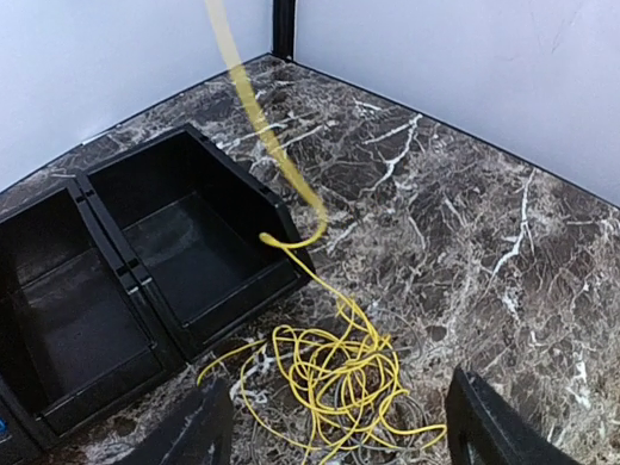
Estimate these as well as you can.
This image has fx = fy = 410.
Q1. What direction, left or right, puts the gripper in line with the black tray at (x=183, y=214)?
A1. Left, judging by the image.

Q2. How far away does the black tray at (x=183, y=214) sit from the point where this was shot? Give it in cm.
A2. It's 38 centimeters away.

